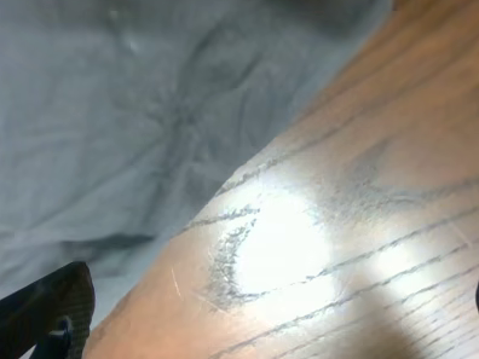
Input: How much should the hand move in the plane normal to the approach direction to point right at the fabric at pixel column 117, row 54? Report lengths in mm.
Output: 76 mm to the left, 36 mm up
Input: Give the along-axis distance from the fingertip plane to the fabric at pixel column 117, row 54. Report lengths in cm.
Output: 10.9 cm
